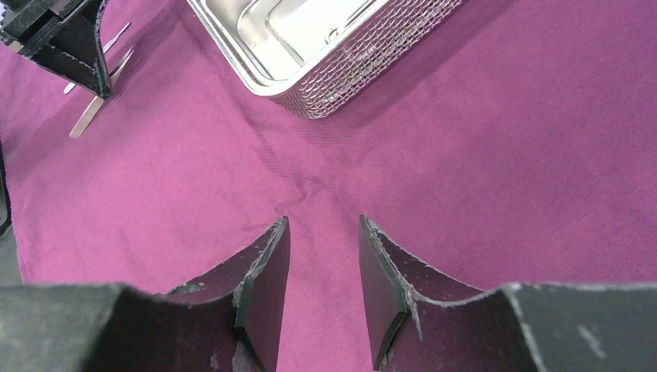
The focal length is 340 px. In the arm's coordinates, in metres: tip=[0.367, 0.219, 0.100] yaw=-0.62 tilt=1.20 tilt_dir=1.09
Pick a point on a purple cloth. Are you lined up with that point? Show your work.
Purple cloth: at (489, 150)
Where the gripper would land if it went straight down: (368, 246)
Error right in the picture ≈ 0.083 m
Error up in the picture ≈ 0.058 m
Picture right, in the arm's axes = (cos(yaw), sin(yaw)) = (cos(-0.62), sin(-0.62)) = (0.814, -0.581)
Picture up, in the arm's axes = (-sin(yaw), cos(yaw)) = (0.581, 0.814)
Move = error right × picture right + error up × picture up = 0.083 × (0.814, -0.581) + 0.058 × (0.581, 0.814) = (0.101, -0.001) m
Target = tip + move = (0.367, 0.219) + (0.101, -0.001) = (0.468, 0.218) m
Distance to move = √(0.101² + (-0.001)²) = 0.101 m
Lined up (within 0.02 m)? 0.101 ≥ 0.02, so no
